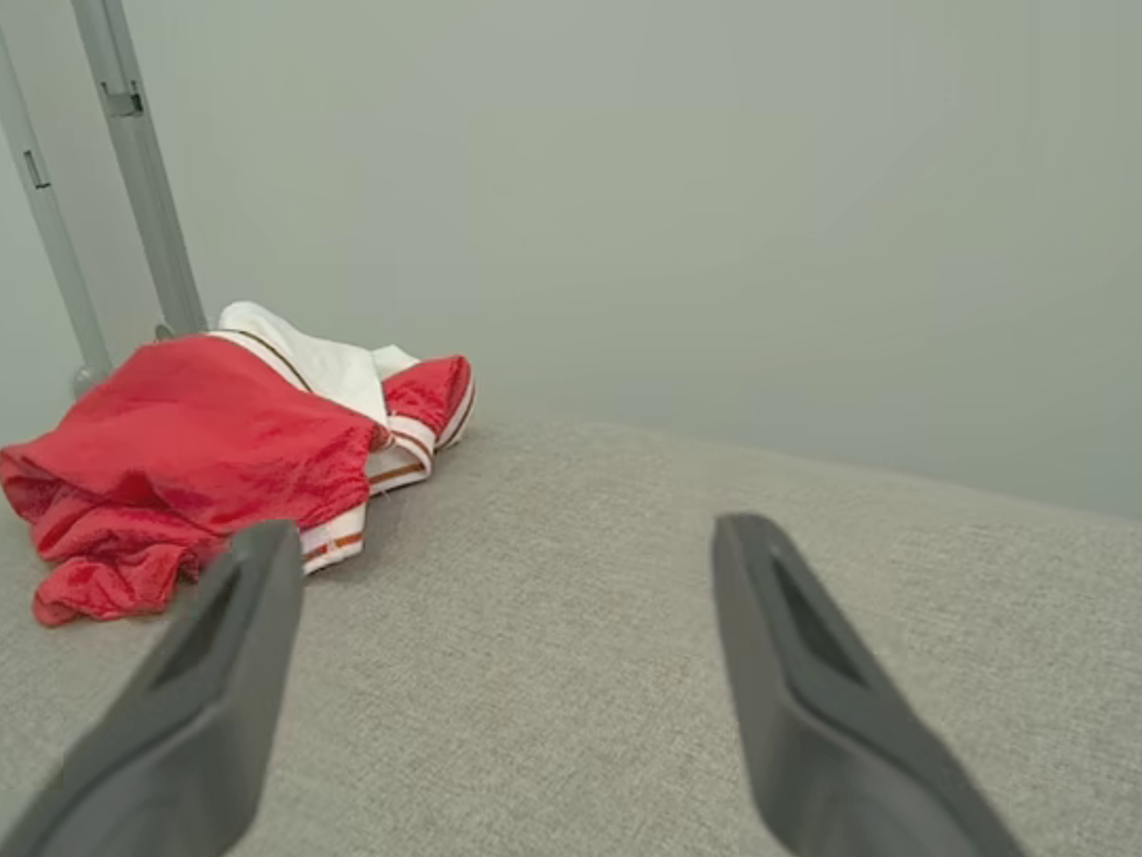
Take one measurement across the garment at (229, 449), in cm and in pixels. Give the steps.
True size: about 21.1 cm
Opposite edges: (11, 506), (471, 386)
Size in pixels = sqrt((471 - 11)^2 + (506 - 386)^2) = 475 px
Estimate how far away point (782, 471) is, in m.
0.450
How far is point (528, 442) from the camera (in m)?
0.502
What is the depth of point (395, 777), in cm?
30.5
